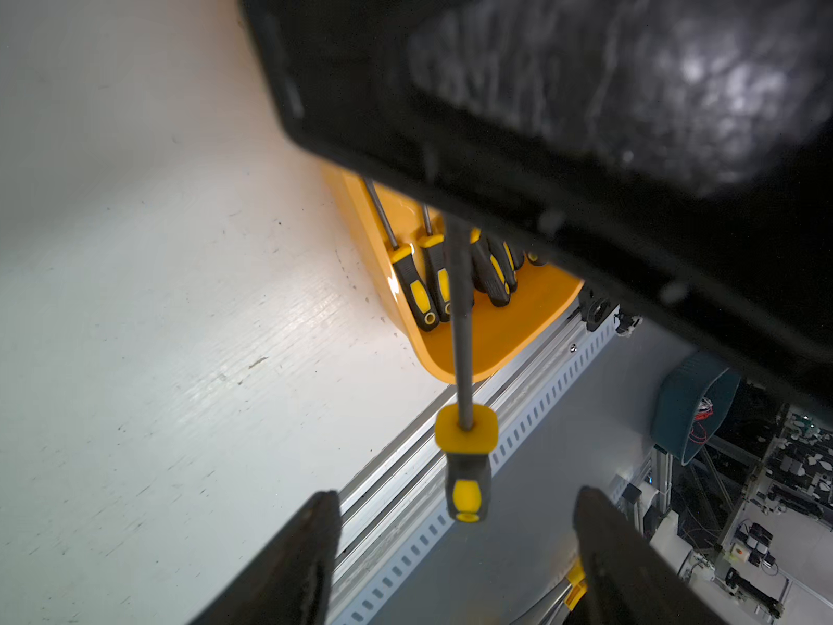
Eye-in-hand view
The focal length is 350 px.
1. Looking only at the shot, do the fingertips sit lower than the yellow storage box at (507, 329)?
yes
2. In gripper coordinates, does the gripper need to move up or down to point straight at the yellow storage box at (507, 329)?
down
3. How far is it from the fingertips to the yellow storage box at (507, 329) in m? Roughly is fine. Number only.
0.15
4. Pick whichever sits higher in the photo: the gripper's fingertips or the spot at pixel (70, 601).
the gripper's fingertips
